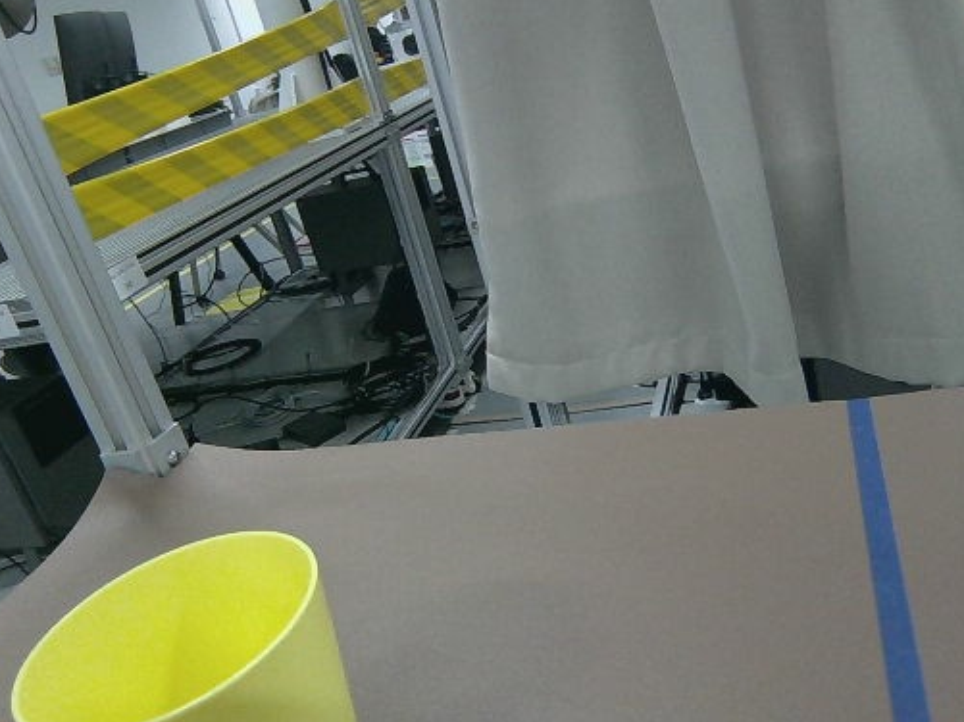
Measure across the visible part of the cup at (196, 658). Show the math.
Physical size ≈ 7.9 cm
Edges: (25, 658), (339, 658)
Apparent size = 339 - 25 = 314 px
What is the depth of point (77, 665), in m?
0.242
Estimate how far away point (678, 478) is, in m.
0.395
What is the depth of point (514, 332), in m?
1.060
